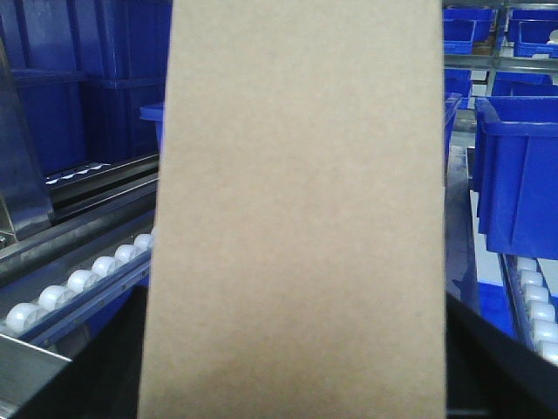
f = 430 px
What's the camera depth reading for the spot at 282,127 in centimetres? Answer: About 8.2 cm.
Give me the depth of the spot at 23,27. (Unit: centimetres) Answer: Around 79.3 cm.
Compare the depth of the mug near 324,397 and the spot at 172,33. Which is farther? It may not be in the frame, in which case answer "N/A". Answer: N/A
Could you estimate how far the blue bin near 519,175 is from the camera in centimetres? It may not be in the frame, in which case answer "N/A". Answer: Somewhere near 49.3 cm.
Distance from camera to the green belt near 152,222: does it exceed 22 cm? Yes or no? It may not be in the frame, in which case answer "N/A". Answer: N/A
